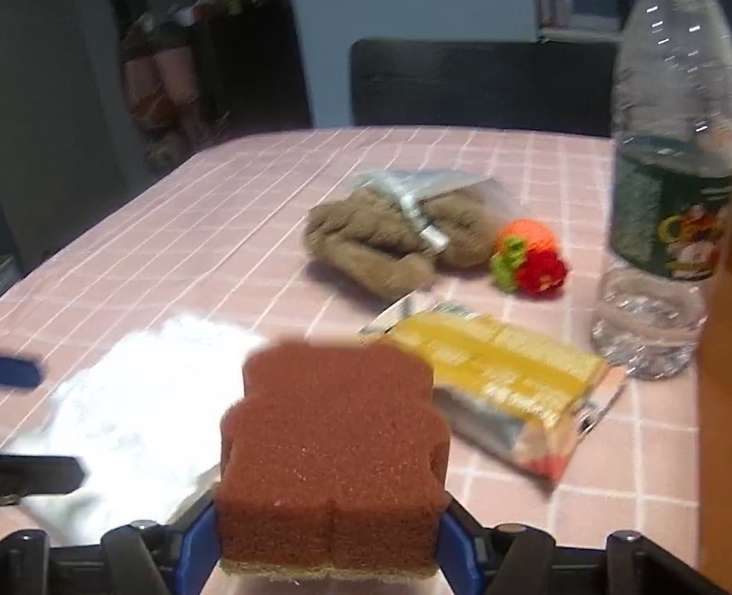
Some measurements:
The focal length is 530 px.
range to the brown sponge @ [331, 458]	130 mm
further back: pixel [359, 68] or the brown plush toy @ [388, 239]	pixel [359, 68]
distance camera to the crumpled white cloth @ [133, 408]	220 mm
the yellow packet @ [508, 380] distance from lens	230 mm
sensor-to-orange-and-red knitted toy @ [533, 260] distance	319 mm
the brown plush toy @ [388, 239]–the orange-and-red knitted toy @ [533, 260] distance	93 mm
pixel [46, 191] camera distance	2177 mm
